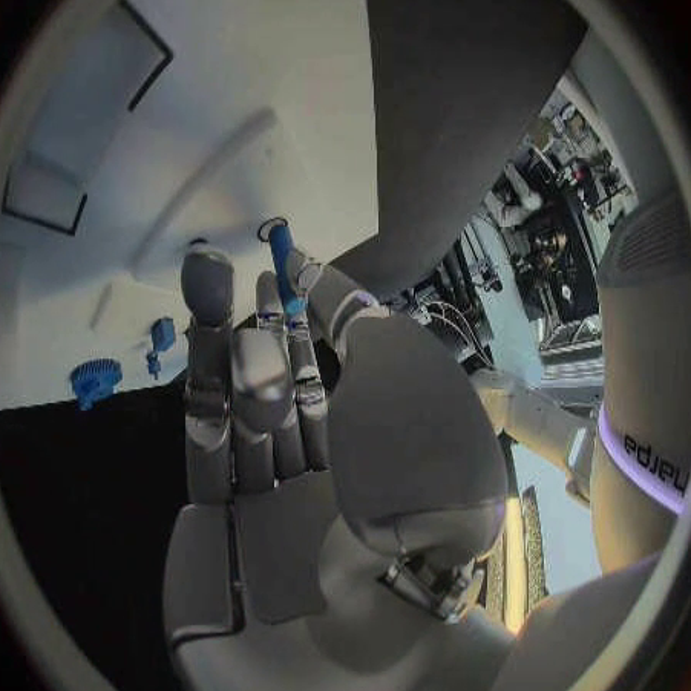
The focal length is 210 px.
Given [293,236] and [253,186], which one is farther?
[293,236]

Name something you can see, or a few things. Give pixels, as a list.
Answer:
- small blue cylindrical peg (282, 261)

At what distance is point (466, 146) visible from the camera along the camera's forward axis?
0.473 ft

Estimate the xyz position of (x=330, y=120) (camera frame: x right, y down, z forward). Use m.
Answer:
(-0.008, -0.097, 0.085)

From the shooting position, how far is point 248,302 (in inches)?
8.40

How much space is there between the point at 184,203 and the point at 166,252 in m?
0.032

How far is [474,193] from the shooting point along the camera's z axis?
23.6cm

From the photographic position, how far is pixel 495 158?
0.563 ft

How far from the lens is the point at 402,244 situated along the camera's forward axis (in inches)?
11.89

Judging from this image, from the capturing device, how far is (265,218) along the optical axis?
121 mm

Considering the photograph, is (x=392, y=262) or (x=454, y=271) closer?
(x=392, y=262)

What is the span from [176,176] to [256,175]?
0.138 ft

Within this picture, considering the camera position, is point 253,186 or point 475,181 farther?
point 475,181

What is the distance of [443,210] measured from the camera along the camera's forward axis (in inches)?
9.94

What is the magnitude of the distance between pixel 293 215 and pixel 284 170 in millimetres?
36

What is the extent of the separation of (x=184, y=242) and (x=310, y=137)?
87 millimetres

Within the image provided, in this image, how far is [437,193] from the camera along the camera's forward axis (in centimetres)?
20.7

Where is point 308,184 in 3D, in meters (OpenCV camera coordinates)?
(-0.024, -0.085, 0.119)
